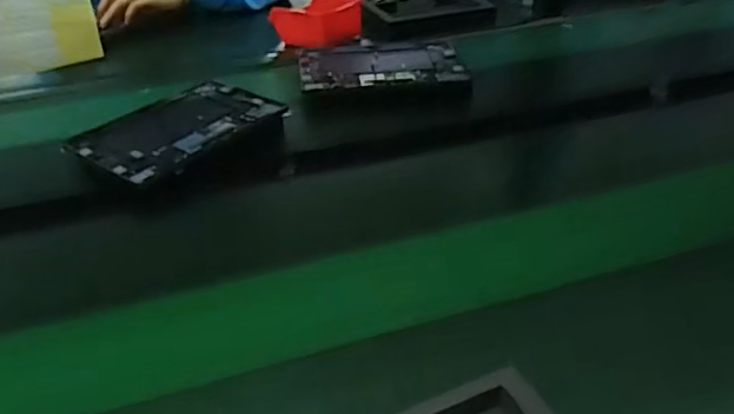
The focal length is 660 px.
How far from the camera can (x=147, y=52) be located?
4.325ft

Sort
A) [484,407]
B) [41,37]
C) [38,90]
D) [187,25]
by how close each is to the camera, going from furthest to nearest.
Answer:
[187,25]
[38,90]
[484,407]
[41,37]

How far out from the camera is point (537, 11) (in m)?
1.234

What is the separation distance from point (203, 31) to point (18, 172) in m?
0.454

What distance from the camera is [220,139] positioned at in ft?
2.731

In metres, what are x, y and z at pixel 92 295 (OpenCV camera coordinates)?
(-0.355, 0.114, 0.847)

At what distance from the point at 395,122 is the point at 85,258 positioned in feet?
1.565

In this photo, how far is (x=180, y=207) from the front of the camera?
0.866 meters

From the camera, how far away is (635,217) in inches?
40.52

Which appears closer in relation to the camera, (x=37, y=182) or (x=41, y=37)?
(x=41, y=37)

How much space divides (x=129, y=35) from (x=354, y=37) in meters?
0.453

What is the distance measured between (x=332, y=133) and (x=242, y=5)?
46.4 centimetres

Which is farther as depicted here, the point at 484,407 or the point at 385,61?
the point at 385,61

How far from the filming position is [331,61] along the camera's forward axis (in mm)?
1053

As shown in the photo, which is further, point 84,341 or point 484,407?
point 84,341

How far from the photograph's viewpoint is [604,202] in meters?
1.065

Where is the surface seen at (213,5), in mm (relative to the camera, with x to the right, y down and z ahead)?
(-292, -384, 1260)

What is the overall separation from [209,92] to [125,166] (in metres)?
0.214

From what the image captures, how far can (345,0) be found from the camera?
1.168 metres

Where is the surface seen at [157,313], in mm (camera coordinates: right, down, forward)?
(-213, 108, 667)

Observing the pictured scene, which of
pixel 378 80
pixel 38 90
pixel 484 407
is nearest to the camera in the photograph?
pixel 484 407

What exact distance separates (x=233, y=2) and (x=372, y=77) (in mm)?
440

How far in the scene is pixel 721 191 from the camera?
3.018 ft
